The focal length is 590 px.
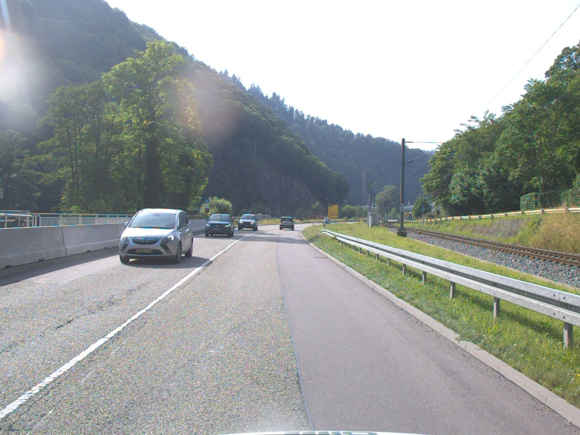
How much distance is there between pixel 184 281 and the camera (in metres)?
13.8

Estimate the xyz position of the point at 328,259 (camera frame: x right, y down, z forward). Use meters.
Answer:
(1.42, 1.45, 21.30)

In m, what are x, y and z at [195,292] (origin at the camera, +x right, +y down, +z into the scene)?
(-1.92, 1.45, 11.89)

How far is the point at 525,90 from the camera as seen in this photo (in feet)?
152

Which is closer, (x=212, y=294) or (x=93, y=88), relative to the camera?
(x=212, y=294)

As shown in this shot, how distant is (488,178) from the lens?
2472 inches

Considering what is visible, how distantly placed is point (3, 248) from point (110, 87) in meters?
46.7

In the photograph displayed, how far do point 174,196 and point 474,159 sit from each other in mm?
37938

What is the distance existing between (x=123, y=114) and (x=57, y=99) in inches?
246

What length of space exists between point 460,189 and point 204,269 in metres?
54.4

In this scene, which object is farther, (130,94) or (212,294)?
(130,94)

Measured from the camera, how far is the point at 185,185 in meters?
64.5

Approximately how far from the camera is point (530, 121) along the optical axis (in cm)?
4372

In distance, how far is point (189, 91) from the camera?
2276 inches

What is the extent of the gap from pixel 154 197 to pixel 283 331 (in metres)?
52.4

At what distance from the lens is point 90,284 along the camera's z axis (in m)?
13.0

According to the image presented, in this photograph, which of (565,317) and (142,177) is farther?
(142,177)

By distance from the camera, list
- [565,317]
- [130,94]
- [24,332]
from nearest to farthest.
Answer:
[565,317] < [24,332] < [130,94]

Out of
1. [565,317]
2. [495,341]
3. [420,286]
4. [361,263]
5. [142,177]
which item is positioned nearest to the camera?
[565,317]

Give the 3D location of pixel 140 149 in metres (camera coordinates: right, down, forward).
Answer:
(-16.91, -7.29, 66.50)

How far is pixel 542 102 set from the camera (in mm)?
47347

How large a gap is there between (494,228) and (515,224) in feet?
14.0

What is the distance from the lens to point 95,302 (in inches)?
411
